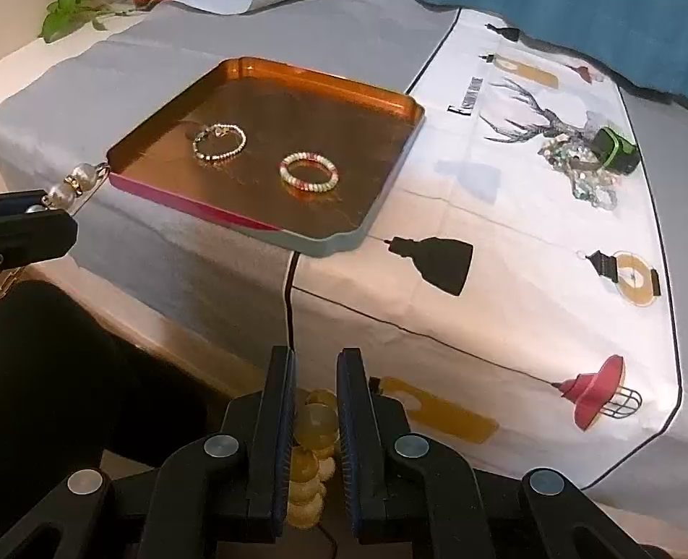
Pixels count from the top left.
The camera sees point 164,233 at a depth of 36 cm.
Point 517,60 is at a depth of 61 cm.
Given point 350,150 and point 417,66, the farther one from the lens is point 417,66.
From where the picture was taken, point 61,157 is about 38 cm away.
